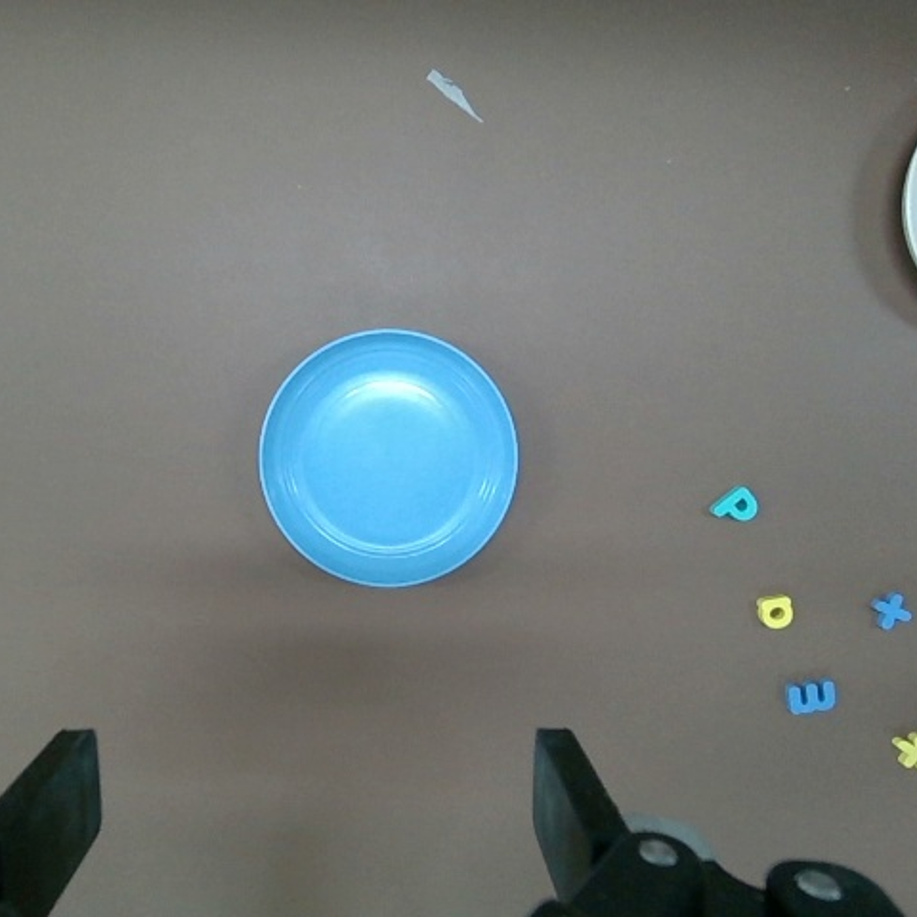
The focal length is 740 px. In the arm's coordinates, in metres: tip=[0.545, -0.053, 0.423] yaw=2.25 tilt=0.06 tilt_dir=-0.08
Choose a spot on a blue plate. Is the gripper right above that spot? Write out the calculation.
Blue plate: pixel (386, 453)
Where the gripper would land: (374, 475)
Offset right in the image ~ 0.010 m
Offset up in the image ~ 0.017 m
Image right, in the arm's axes = (cos(yaw), sin(yaw)) = (cos(2.25), sin(2.25)) = (-0.628, 0.778)
Image up, in the arm's axes = (-sin(yaw), cos(yaw)) = (-0.778, -0.628)
Move = offset right * image right + offset up * image up = 0.010 * (-0.628, 0.778) + 0.017 * (-0.778, -0.628) = (-0.020, -0.003) m
Goal = tip + move = (0.545, -0.053) + (-0.020, -0.003) = (0.525, -0.056) m
Distance to move = sqrt((-0.020)**2 + (-0.003)**2) = 0.02022 m
Lined up (within 0.02 m)? 0.02022 >= 0.02, so no
